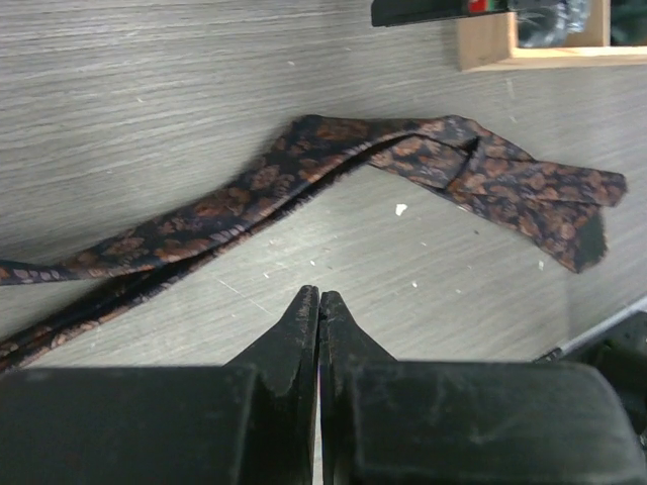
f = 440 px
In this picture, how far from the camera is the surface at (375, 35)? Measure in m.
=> 0.304
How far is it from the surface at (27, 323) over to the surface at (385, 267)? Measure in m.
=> 0.230
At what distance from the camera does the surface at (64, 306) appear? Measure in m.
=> 0.233
